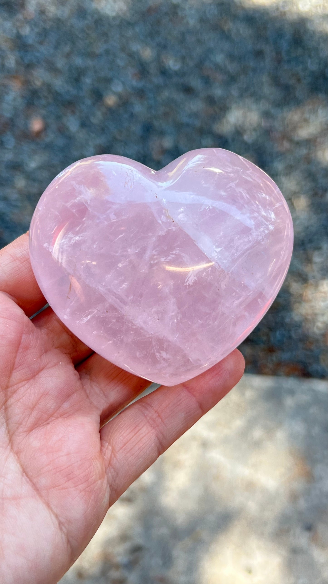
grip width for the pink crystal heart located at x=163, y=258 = 9.1 centimeters.
